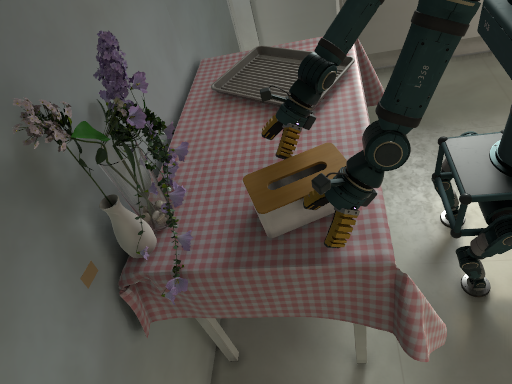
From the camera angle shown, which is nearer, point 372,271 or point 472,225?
point 372,271

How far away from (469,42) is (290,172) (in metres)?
2.193

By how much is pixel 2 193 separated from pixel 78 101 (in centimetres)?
28.0

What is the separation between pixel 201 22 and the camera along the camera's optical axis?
162.6 cm

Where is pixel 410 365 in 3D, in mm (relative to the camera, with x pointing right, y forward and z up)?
(530, 1263, -595)

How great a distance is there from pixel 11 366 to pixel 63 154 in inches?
15.03

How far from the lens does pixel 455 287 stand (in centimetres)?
140.8

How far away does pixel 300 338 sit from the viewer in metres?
1.408

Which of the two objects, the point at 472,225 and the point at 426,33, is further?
the point at 472,225

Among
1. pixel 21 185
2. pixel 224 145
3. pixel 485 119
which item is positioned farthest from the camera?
pixel 485 119

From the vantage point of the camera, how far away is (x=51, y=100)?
2.345 feet

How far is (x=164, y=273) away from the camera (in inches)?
32.39

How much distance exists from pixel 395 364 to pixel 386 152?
1.001 meters

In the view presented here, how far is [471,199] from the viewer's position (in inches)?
42.39

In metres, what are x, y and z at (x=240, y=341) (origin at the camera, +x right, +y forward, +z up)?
(-0.061, 1.452, -0.589)

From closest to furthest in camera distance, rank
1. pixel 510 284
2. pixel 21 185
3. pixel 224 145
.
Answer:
1. pixel 21 185
2. pixel 224 145
3. pixel 510 284

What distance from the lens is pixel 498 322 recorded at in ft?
4.242

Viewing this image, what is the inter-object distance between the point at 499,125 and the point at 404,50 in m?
1.761

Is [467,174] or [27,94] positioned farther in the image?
[467,174]

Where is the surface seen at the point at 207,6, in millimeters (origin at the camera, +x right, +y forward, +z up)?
(-228, 1731, 871)

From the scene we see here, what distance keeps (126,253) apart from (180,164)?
301 mm

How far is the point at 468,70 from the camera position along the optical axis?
2.292 meters

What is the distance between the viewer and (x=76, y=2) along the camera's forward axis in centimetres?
81.2
